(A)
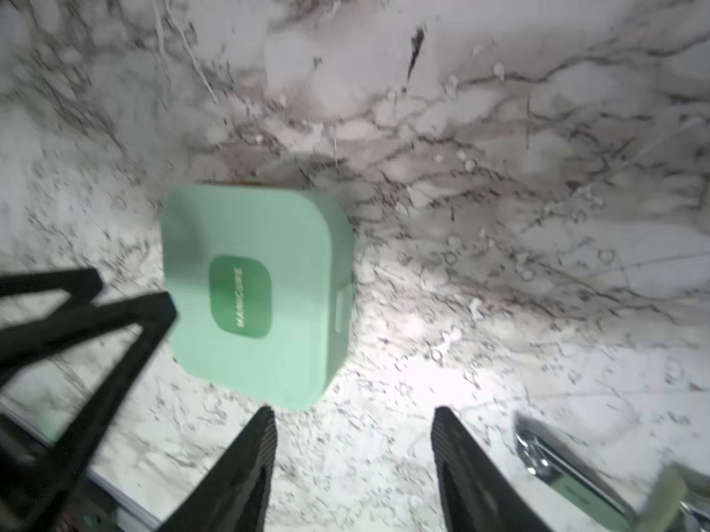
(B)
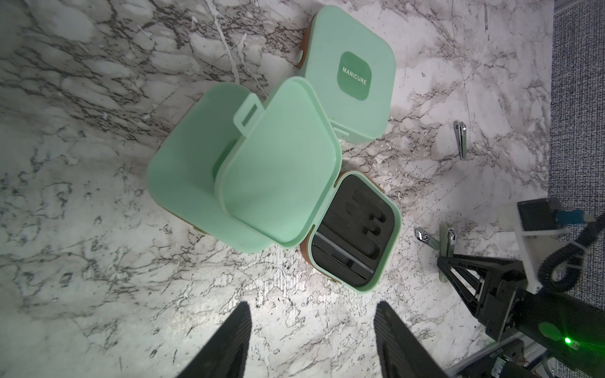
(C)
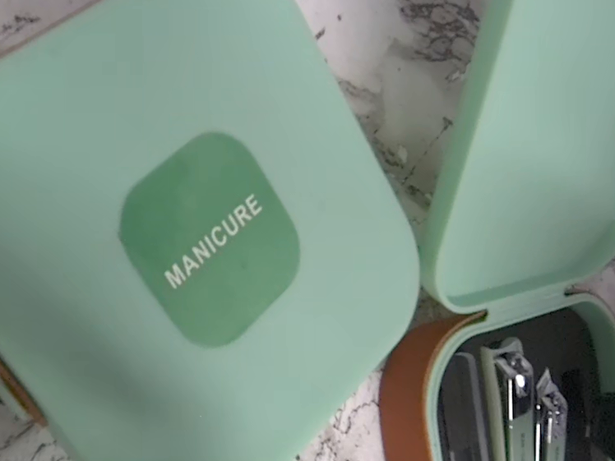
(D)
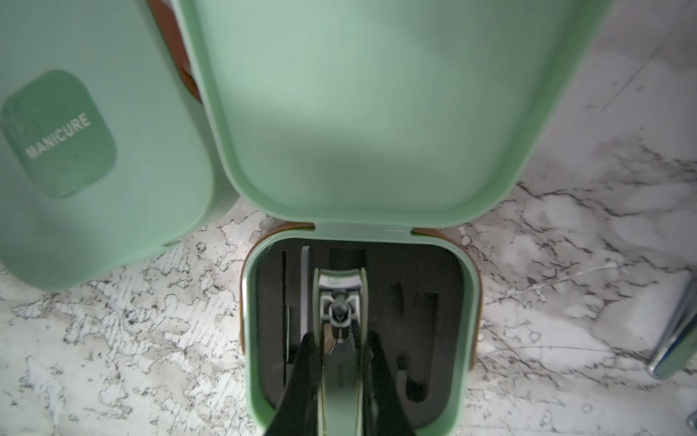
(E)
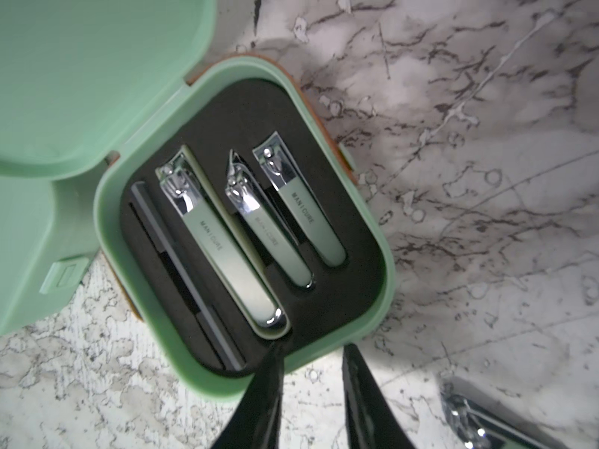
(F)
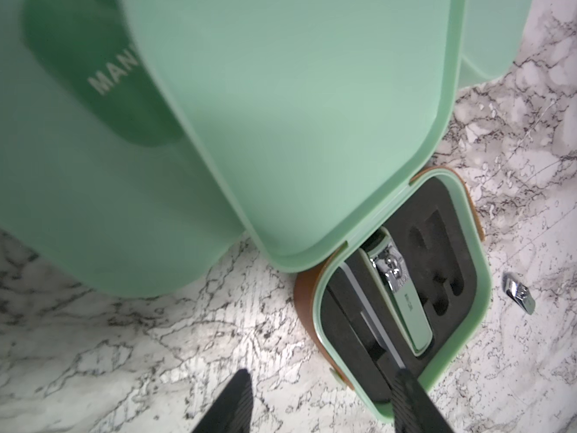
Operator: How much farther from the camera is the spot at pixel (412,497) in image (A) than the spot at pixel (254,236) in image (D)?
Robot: 0.045 meters
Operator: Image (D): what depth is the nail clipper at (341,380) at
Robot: 0.084 meters
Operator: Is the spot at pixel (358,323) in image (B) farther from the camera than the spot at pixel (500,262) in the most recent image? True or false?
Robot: true
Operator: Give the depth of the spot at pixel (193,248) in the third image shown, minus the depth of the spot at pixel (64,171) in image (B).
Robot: -0.022 meters
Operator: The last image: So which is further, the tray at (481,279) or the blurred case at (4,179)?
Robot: the tray
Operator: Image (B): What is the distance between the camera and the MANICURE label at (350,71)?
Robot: 0.210 meters
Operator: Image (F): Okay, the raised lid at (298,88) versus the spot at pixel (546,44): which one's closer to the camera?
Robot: the raised lid at (298,88)
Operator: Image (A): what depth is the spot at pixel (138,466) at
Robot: 0.267 meters
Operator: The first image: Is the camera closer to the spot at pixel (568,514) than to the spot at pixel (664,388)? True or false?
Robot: false
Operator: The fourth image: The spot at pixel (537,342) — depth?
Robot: 0.133 meters
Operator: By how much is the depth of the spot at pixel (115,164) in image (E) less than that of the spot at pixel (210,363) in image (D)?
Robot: 0.035 meters
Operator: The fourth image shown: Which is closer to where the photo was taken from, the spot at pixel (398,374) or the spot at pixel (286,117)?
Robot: the spot at pixel (286,117)
